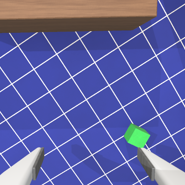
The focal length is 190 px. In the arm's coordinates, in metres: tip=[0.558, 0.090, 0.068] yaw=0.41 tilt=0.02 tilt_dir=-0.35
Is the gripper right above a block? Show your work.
Block: at (136, 135)
Spot straight below the gripper: (88, 136)
Offset right in the picture ≈ 0.048 m
Offset up in the picture ≈ 0.008 m
Picture right, in the arm's axes = (cos(yaw), sin(yaw)) = (cos(0.41), sin(0.41)) = (0.917, 0.399)
Picture up, in the arm's axes = (-sin(yaw), cos(yaw)) = (-0.399, 0.917)
Move = offset right × picture right + offset up × picture up = 0.048 × (0.917, 0.399) + 0.008 × (-0.399, 0.917) = (0.041, 0.026) m
Goal = tip + move = (0.558, 0.090) + (0.041, 0.026) = (0.599, 0.116) m
Distance to move = √(0.041² + 0.026²) = 0.049 m
Lined up (within 0.02 m)? 0.049 ≥ 0.02, so no
